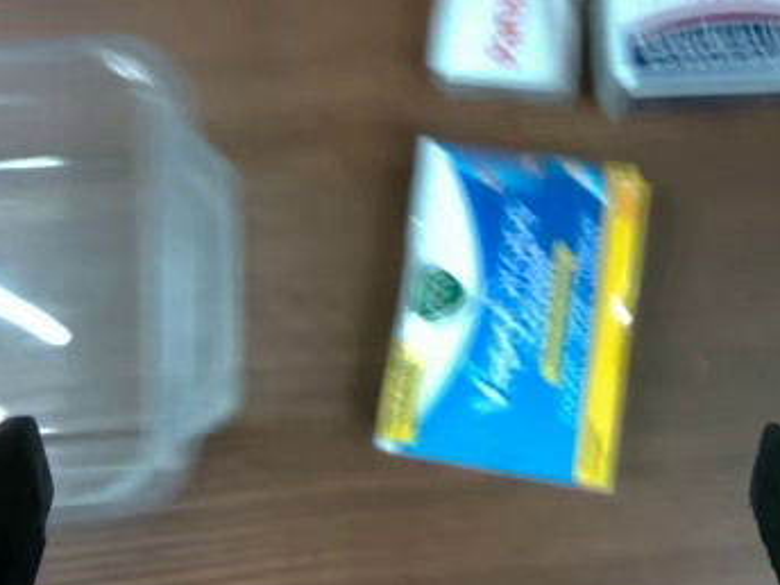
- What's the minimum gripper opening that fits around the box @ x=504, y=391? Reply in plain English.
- Around 80 millimeters, I'd say.
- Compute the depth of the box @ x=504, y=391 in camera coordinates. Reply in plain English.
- Close to 251 millimeters.
